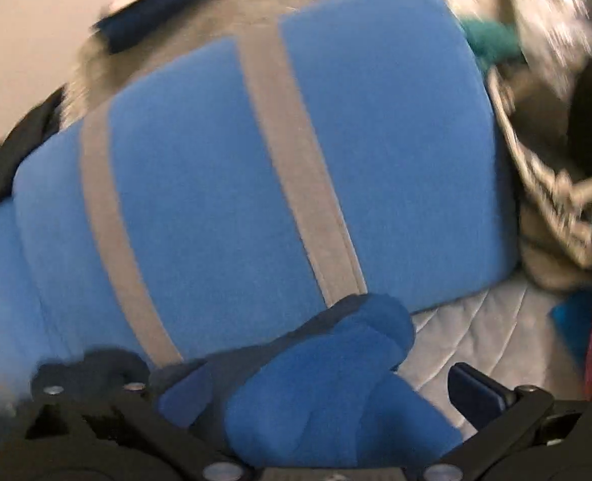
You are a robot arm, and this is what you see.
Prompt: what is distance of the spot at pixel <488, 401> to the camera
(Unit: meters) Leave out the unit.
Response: 0.090

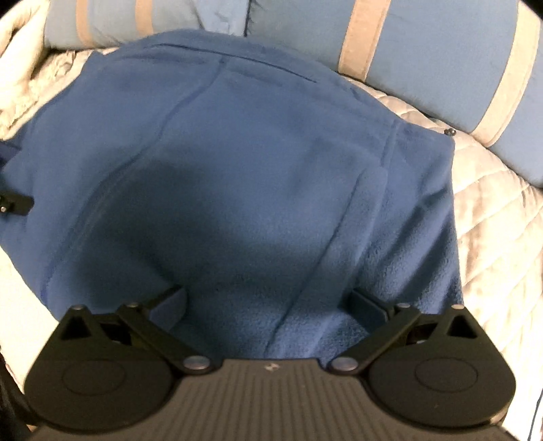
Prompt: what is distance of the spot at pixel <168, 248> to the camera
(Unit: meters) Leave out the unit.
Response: 0.135

